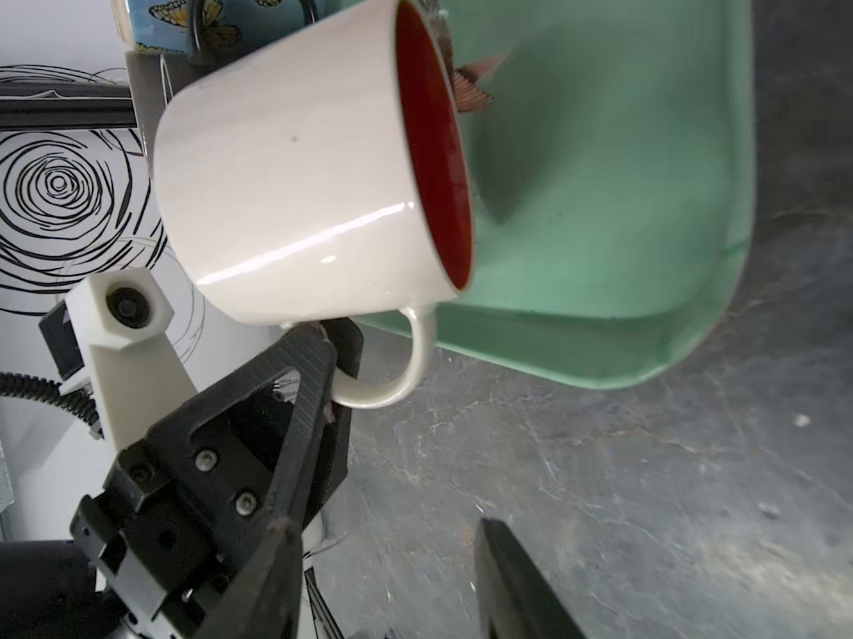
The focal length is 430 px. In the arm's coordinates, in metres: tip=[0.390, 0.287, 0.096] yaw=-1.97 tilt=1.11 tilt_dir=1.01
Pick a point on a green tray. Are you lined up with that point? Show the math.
Green tray: at (618, 182)
Spot straight below the gripper: (638, 436)
Gap right in the picture ≈ -0.015 m
Gap up in the picture ≈ 0.070 m
Picture right, in the arm's axes = (cos(yaw), sin(yaw)) = (cos(-1.97), sin(-1.97)) = (-0.389, -0.921)
Picture up, in the arm's axes = (-sin(yaw), cos(yaw)) = (0.921, -0.389)
Move = gap right × picture right + gap up × picture up = -0.015 × (-0.389, -0.921) + 0.070 × (0.921, -0.389) = (0.070, -0.013) m
Target = tip + move = (0.390, 0.287) + (0.070, -0.013) = (0.460, 0.274) m
Distance to move = √(0.070² + (-0.013)²) = 0.071 m
Lined up (within 0.02 m)? 0.071 ≥ 0.02, so no
